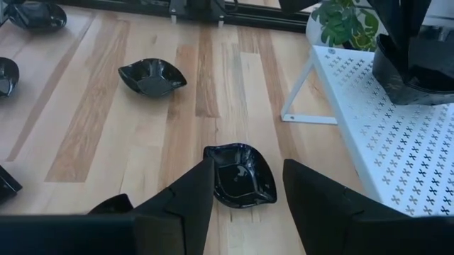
The wavy plate located at (x=240, y=174) sits 19 cm from the gripper's fingertips.
